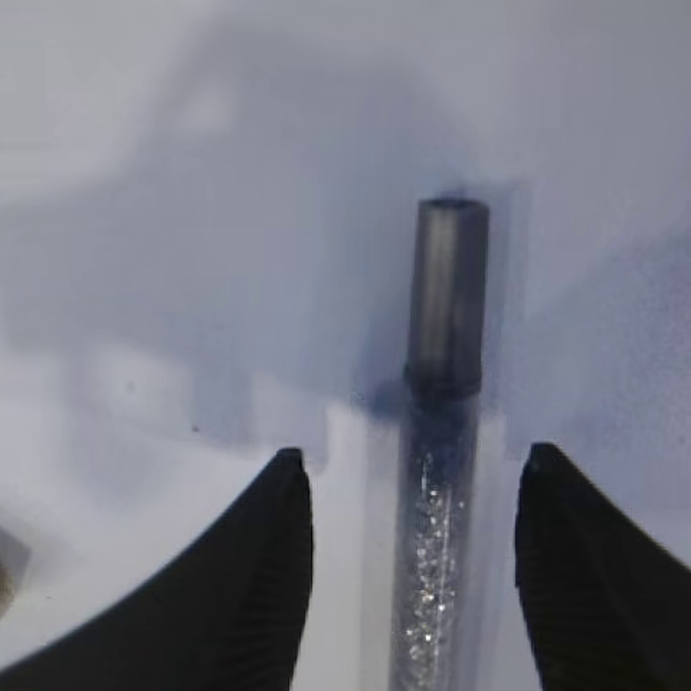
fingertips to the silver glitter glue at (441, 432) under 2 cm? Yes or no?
yes

